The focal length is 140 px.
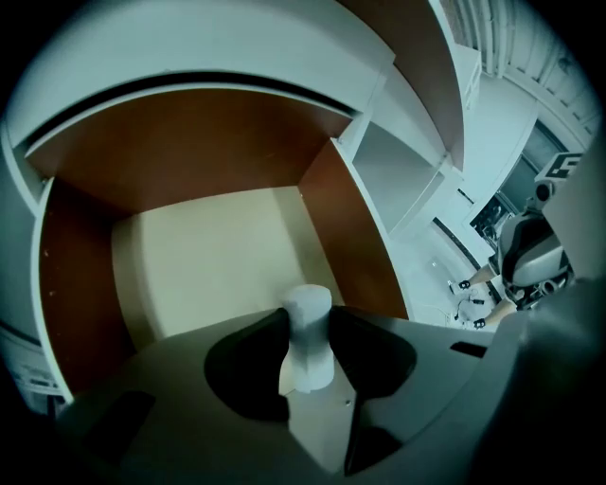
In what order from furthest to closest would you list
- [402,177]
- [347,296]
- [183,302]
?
[402,177] → [347,296] → [183,302]

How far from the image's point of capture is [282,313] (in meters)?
0.087

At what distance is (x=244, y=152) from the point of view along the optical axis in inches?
4.85

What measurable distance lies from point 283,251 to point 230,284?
78 millimetres

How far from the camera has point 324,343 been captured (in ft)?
0.305

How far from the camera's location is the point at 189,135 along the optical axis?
79mm

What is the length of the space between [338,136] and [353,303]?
0.717ft

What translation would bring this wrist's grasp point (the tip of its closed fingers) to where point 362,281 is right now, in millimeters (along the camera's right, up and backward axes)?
(63, 2, -58)

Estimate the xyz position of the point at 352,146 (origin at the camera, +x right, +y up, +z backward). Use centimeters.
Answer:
(5.6, 11.0, -14.5)

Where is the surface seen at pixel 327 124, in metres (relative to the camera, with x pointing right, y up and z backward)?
(0.023, 0.120, -0.123)

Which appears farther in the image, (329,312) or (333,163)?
(333,163)

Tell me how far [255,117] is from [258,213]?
11.8 cm

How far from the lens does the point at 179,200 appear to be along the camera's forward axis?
139 mm

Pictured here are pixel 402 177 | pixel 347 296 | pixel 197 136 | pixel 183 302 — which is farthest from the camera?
pixel 402 177

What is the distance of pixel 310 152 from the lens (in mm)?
162

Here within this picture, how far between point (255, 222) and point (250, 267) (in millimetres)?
60

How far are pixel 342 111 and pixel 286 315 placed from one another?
0.191 metres

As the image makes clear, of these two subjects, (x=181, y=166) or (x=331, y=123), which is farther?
(x=331, y=123)

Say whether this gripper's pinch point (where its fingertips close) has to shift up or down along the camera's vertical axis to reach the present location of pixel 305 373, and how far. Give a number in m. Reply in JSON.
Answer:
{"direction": "down", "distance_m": 0.055}

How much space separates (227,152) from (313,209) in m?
0.136

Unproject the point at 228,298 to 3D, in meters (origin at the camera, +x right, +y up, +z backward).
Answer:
(-0.085, -0.065, -0.143)

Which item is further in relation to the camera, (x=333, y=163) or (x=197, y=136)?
(x=333, y=163)

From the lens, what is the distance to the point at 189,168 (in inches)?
4.25

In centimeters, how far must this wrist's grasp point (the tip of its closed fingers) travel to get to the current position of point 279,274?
8.0

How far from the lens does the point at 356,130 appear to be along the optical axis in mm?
131

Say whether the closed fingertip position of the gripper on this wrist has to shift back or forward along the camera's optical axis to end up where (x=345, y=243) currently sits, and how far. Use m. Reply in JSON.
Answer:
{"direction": "forward", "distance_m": 0.067}

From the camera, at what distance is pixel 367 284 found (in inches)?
6.31
